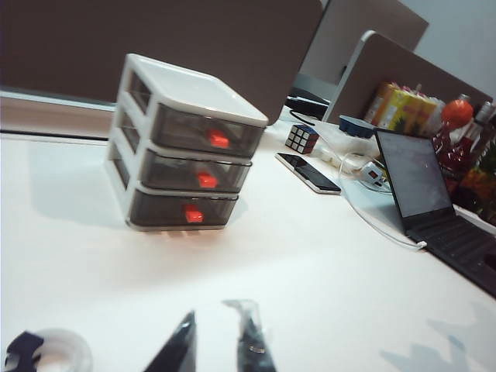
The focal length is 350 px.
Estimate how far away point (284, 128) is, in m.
1.121
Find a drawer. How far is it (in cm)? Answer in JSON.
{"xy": [187, 144], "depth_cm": 38.3}
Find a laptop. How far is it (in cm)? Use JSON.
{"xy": [422, 182], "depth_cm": 80.5}
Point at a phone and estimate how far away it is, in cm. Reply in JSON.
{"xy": [309, 173], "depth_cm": 78.6}
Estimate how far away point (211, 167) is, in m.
0.416
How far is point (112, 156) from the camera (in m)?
0.485
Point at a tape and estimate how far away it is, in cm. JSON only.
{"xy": [46, 353], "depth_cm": 24.8}
